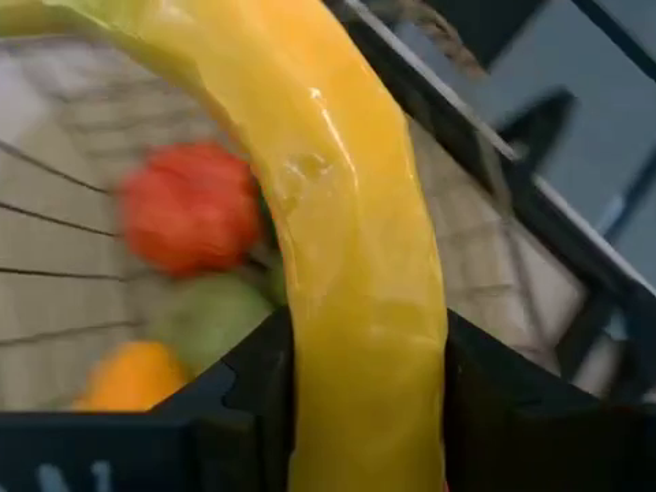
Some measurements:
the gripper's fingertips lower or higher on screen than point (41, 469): higher
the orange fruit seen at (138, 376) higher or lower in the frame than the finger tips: lower
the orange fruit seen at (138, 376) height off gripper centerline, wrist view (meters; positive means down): 0.07
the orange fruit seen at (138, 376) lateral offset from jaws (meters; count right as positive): -0.08
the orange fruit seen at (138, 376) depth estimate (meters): 0.19
